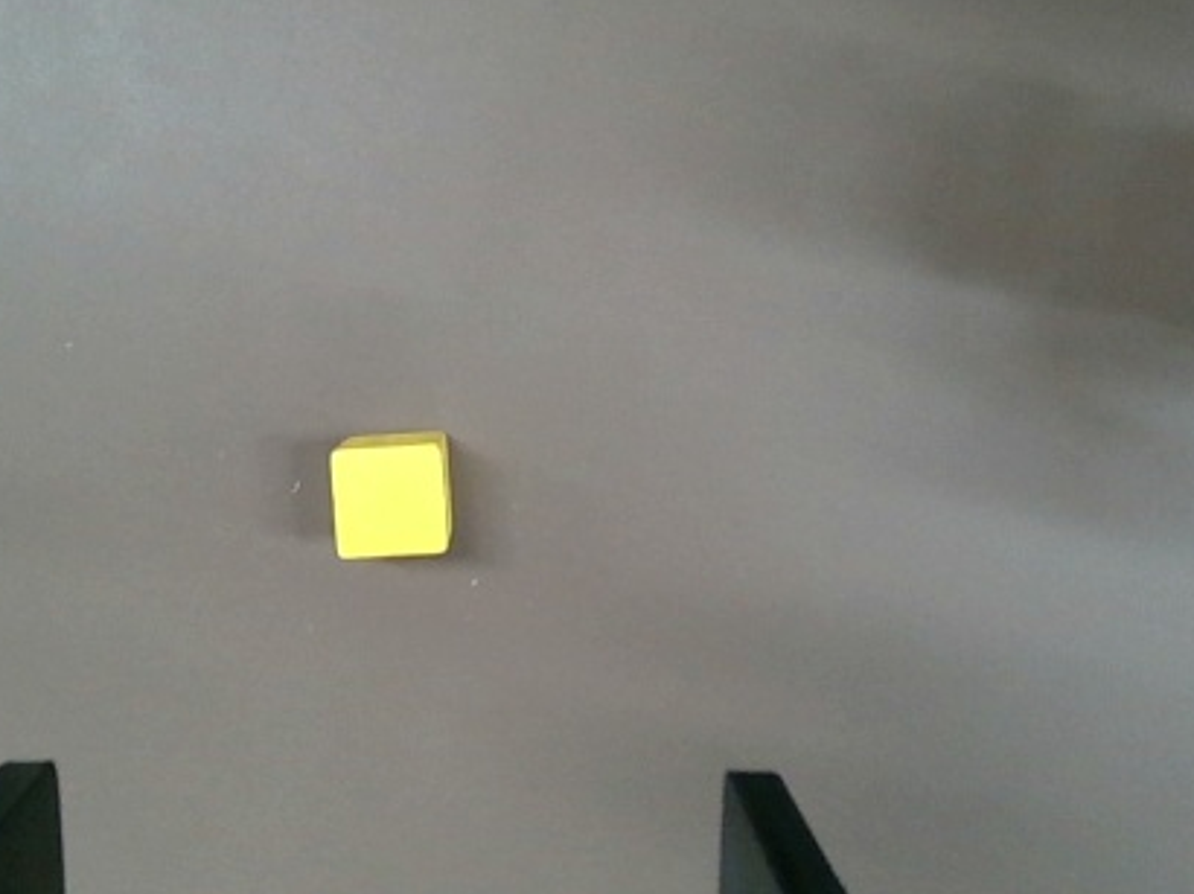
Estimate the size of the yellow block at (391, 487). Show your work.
Physical size ~ 5.4 cm
Edges: (388, 434), (395, 553)
Apparent size = sqrt((395 - 388)**2 + (553 - 434)**2) = 119 px
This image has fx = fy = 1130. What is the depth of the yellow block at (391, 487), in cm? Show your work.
Distance = focal length * physical size / apparent size = 1130 * 5.4 / 119 = 51.3 cm
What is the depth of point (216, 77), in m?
0.535
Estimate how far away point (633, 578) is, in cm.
55.0
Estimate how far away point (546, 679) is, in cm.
55.5
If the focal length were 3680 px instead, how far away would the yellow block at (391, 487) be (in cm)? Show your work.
Distance = focal length * physical size / apparent size = 3680 * 5.4 / 119 = 167.0 cm
